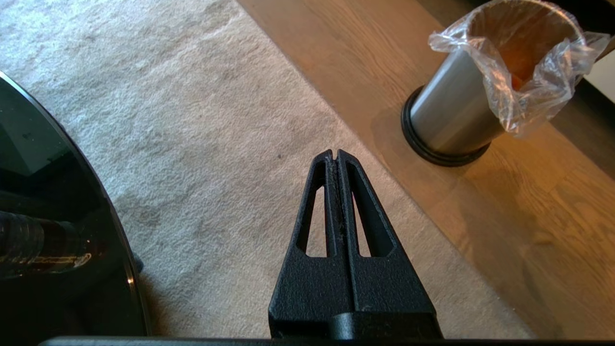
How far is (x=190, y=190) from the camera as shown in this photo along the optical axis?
74.9 centimetres

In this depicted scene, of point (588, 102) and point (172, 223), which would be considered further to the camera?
point (588, 102)

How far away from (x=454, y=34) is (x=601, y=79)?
45.3 centimetres

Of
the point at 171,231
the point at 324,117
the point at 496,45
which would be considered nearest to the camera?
the point at 496,45

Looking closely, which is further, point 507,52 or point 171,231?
point 171,231

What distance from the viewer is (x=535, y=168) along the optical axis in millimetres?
784

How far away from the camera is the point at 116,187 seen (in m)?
0.750

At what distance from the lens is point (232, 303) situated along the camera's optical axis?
680 mm

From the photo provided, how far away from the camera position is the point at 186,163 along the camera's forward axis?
768 mm

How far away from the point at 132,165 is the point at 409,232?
0.685 m

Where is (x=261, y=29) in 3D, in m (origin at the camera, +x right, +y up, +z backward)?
(-0.130, 0.428, -0.892)

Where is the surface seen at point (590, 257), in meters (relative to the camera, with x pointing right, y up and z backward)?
(0.661, -0.181, -0.726)

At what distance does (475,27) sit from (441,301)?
55.5 cm

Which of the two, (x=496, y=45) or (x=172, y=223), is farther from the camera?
(x=172, y=223)

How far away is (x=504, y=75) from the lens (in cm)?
46.3

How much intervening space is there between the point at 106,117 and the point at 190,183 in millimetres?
291

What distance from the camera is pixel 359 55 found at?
876 mm

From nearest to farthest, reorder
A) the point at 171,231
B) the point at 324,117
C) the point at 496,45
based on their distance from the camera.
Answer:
the point at 496,45 < the point at 171,231 < the point at 324,117

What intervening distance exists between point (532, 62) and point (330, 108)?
0.435 metres

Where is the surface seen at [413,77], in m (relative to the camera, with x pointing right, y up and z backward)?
(0.294, 0.282, -0.859)

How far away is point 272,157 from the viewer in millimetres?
776

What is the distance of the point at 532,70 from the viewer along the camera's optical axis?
0.586 metres

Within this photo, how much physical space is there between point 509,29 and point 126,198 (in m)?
0.887
